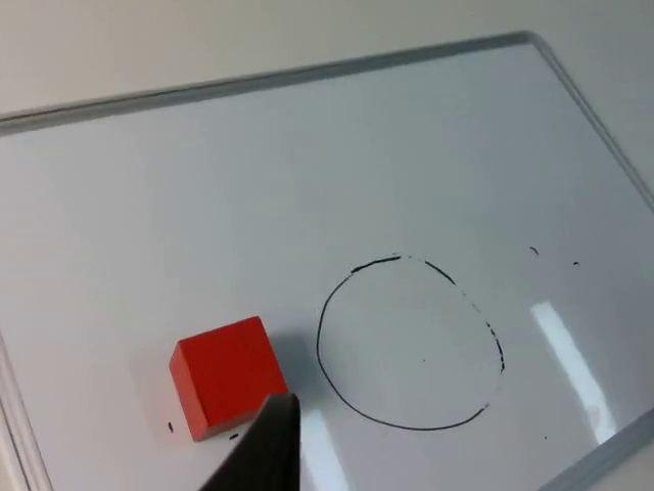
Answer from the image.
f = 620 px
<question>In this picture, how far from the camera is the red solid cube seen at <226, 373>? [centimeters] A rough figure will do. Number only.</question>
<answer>34</answer>
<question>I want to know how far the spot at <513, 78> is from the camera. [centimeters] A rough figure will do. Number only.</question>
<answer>63</answer>
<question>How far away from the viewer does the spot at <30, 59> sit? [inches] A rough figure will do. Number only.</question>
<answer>18</answer>
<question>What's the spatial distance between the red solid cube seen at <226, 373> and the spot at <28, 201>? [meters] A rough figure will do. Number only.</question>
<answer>0.18</answer>
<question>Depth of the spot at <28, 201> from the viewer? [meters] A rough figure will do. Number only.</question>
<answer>0.40</answer>
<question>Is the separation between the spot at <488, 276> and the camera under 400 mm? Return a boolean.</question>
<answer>false</answer>
